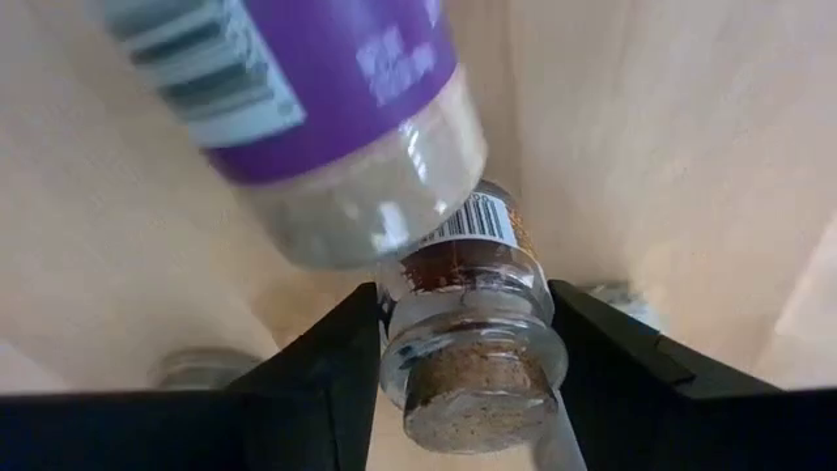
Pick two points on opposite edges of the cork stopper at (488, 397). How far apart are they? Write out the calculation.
Physical size ≈ 2.7 cm
Edge pixels: (407, 397), (553, 397)
Size in the image = 553 - 407 = 146 px
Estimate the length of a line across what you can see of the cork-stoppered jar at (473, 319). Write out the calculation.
Physical size ≈ 3.7 cm
Edge pixels: (385, 343), (551, 299)
Size in the image = √((551 - 385)² + (343 - 299)²) = 172 px
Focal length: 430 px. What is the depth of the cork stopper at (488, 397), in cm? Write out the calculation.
Distance = focal length · physical size / size in the image = 430 · 2.7 / 146 = 8.0 cm
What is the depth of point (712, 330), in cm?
17.0
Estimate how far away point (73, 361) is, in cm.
16.3
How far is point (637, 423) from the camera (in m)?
0.066
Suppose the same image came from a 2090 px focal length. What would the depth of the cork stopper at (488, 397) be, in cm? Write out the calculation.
Distance = focal length · physical size / size in the image = 2090 · 2.7 / 146 = 38.7 cm
